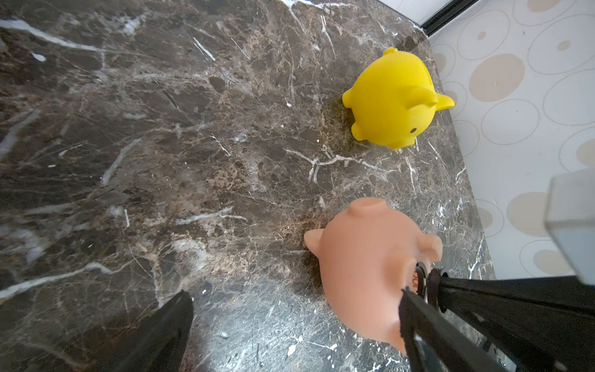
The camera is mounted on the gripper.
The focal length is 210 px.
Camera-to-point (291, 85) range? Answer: ~26.9 cm.
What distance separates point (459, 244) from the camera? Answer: ~45.2 cm.
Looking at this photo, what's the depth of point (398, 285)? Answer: ~15.0 cm.
